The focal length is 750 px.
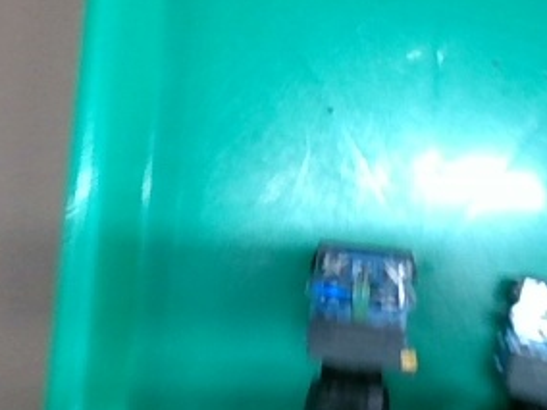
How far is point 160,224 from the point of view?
28.7cm

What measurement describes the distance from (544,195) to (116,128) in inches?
6.22

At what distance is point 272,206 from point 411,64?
7.5 centimetres

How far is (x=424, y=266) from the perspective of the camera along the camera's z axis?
0.275 metres

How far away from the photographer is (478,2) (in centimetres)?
27.6

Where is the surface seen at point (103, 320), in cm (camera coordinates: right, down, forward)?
(-5.8, 4.0, 27.4)

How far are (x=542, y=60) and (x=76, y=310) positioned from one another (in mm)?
191

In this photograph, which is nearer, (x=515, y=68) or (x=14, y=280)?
(x=515, y=68)

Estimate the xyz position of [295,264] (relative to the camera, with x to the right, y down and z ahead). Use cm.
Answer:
(0.9, 2.2, 28.1)

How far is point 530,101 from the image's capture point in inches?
10.69

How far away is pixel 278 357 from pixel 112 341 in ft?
0.194

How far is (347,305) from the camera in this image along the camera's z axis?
0.249 metres

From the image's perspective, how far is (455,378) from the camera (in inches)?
10.69

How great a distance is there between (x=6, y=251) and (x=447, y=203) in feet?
0.541

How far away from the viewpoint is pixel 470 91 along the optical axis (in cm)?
27.5

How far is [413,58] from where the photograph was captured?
0.912ft

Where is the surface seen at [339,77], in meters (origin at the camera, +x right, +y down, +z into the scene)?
(0.026, -0.048, 0.281)

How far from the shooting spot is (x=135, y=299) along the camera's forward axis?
0.287m

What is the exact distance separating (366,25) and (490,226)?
0.089 m
